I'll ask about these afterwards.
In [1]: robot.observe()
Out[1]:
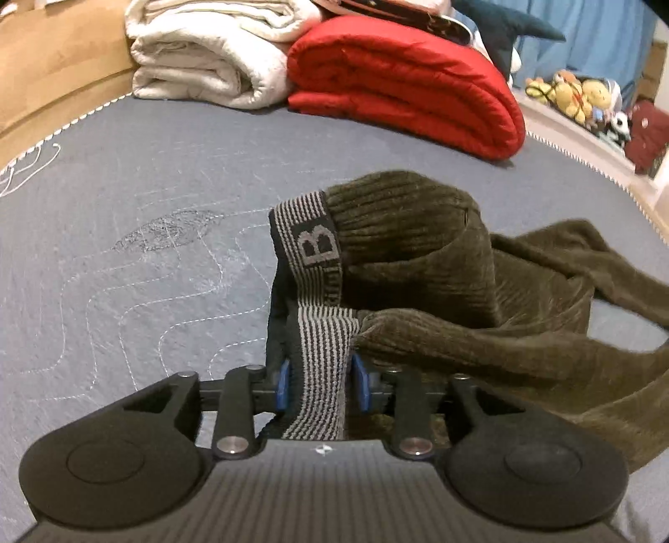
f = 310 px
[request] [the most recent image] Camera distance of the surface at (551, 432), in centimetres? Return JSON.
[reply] {"value_cm": 5.4}
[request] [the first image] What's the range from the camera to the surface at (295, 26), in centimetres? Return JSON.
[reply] {"value_cm": 55.9}
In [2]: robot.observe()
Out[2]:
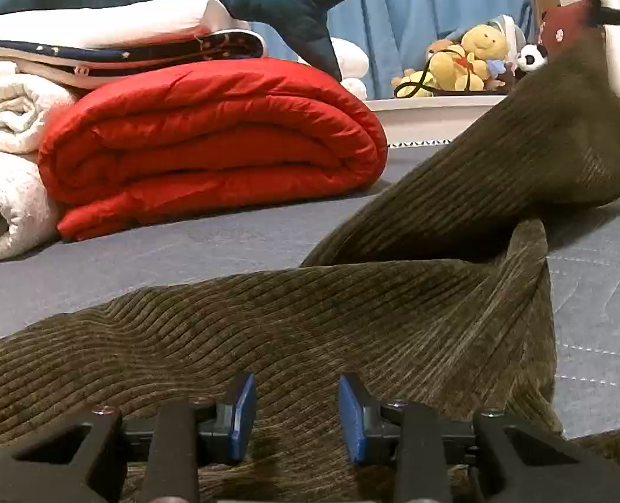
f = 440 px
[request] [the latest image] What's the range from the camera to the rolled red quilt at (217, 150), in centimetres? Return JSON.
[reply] {"value_cm": 68.3}
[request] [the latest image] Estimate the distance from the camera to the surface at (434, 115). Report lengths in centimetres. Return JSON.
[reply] {"value_cm": 125.0}
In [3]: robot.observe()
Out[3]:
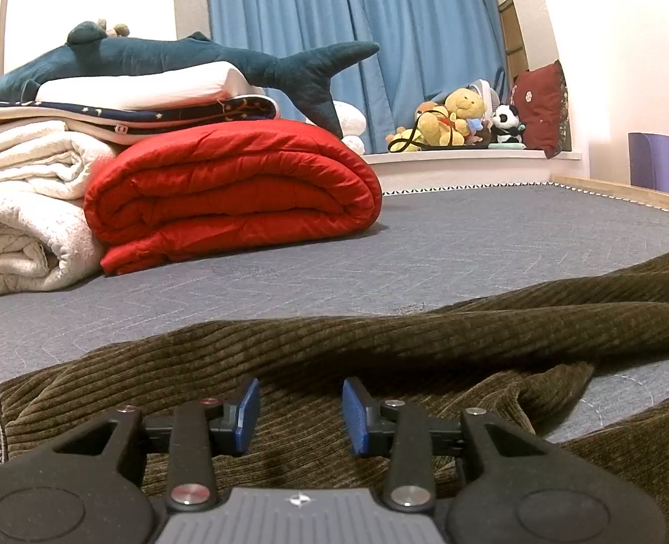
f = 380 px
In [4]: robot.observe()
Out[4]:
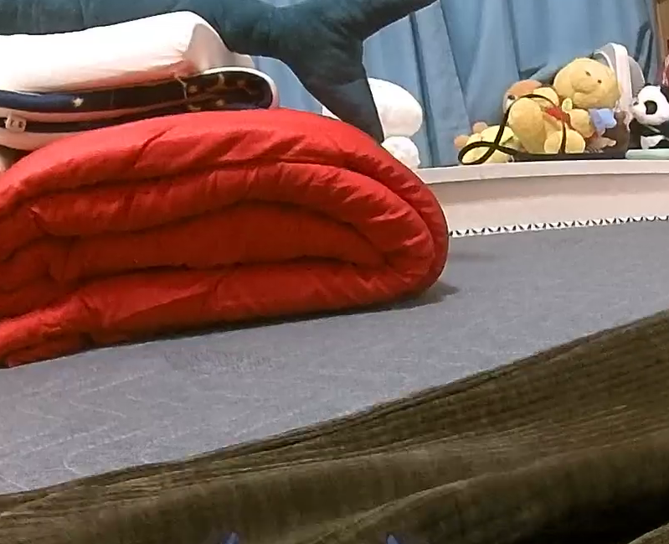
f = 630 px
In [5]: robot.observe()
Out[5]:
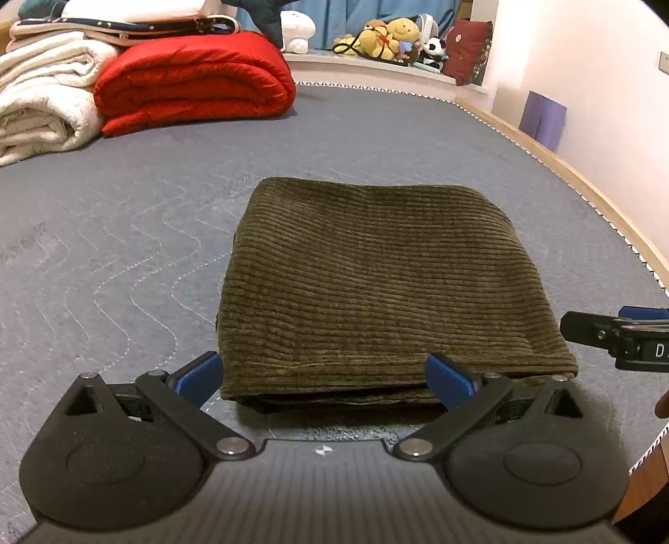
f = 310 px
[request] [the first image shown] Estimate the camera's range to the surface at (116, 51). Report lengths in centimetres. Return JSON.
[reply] {"value_cm": 60.4}
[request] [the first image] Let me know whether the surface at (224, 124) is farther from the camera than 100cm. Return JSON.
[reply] {"value": false}
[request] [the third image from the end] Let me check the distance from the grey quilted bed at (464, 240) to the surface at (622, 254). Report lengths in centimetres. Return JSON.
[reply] {"value_cm": 28.4}
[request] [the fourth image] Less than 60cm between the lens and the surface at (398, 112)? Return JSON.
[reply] {"value": false}
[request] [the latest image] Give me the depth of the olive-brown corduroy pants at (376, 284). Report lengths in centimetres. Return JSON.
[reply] {"value_cm": 26.0}
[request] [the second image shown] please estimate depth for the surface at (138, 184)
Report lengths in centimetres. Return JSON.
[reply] {"value_cm": 69.5}
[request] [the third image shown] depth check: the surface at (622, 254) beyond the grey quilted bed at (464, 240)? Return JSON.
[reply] {"value": false}
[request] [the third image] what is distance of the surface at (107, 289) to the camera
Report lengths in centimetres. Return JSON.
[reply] {"value_cm": 58.5}
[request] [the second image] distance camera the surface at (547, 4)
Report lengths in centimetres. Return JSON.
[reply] {"value_cm": 156.5}
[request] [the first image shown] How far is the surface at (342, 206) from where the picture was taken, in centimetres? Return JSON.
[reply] {"value_cm": 17.6}
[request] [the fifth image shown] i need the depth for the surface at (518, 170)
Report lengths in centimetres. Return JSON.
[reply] {"value_cm": 77.3}
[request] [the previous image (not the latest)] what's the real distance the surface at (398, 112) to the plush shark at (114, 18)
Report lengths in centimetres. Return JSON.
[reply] {"value_cm": 64.4}
